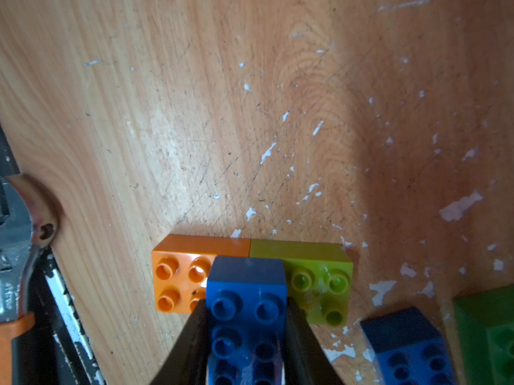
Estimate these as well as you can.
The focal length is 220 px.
[request] Estimate the gripper-frame move that brings the fingertips to the lime brick at pixel [320, 285]. I need it in cm. Round it.
[reply] It's 3 cm right, 0 cm up and 1 cm forward.
